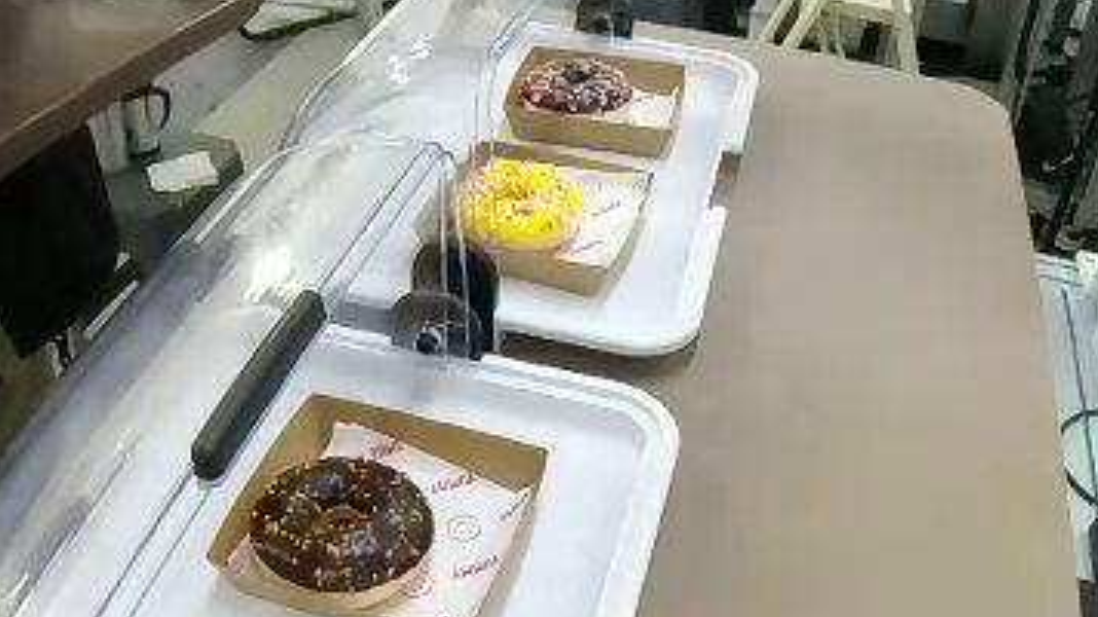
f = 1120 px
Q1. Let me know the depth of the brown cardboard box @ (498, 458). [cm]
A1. The brown cardboard box @ (498, 458) sits about 60.0cm away.

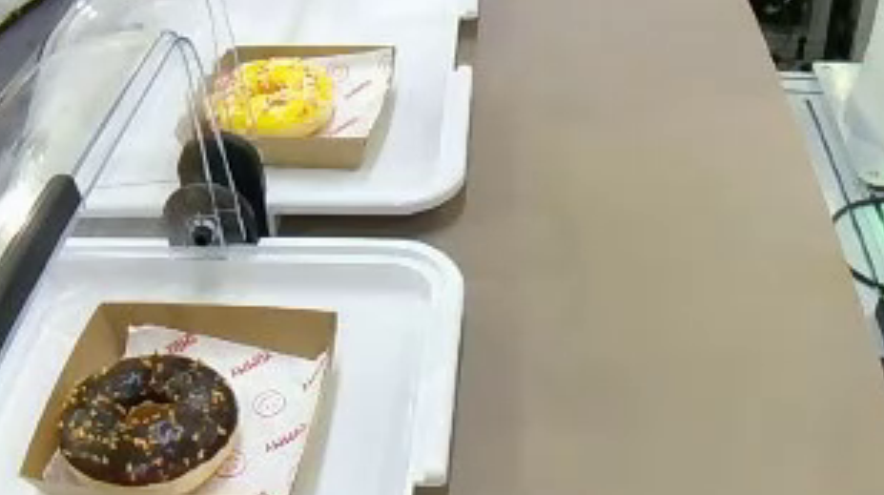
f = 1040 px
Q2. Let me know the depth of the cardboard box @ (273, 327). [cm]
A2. The cardboard box @ (273, 327) sits about 56.3cm away.

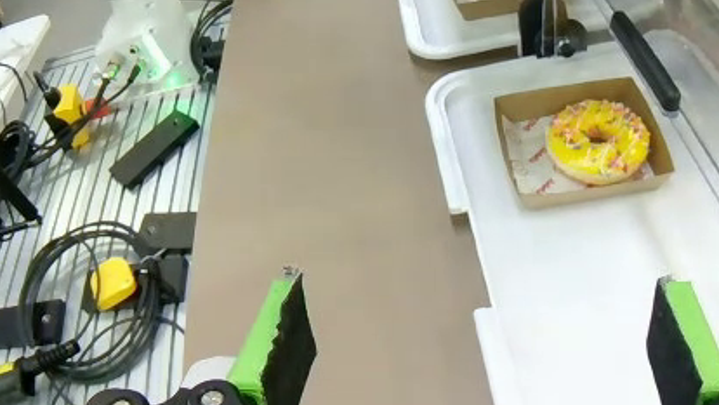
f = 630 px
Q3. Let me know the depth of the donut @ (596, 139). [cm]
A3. The donut @ (596, 139) sits about 56.7cm away.

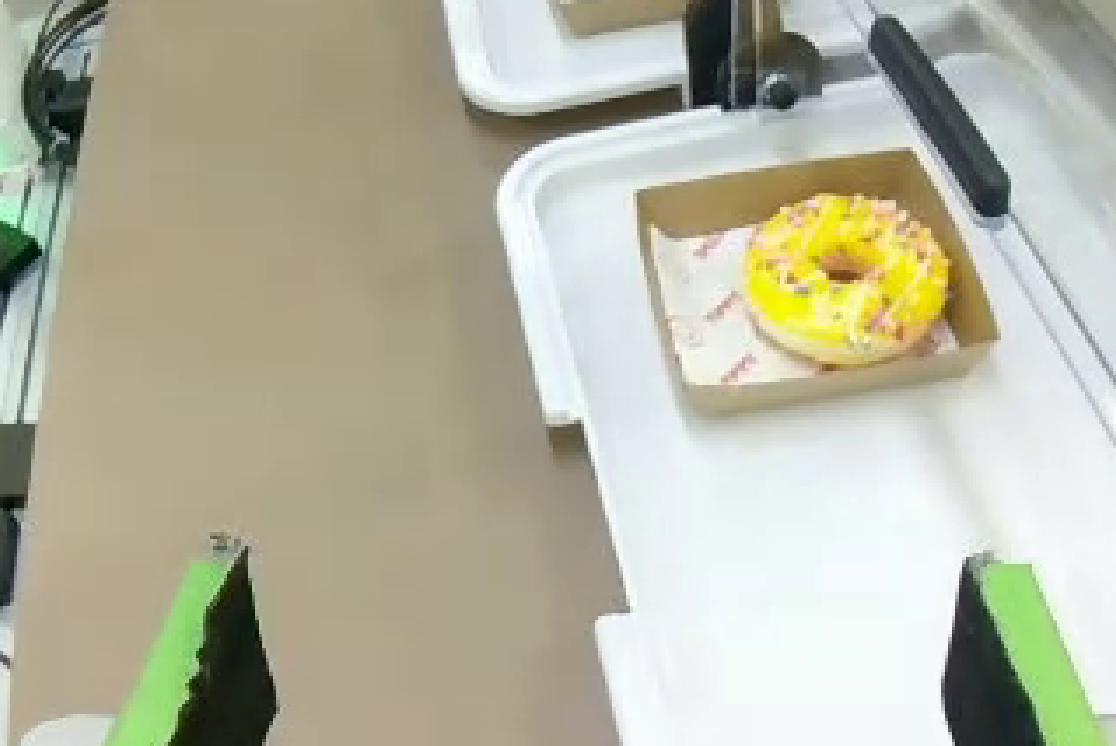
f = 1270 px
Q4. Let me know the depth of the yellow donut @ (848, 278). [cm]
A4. The yellow donut @ (848, 278) sits about 56.7cm away.

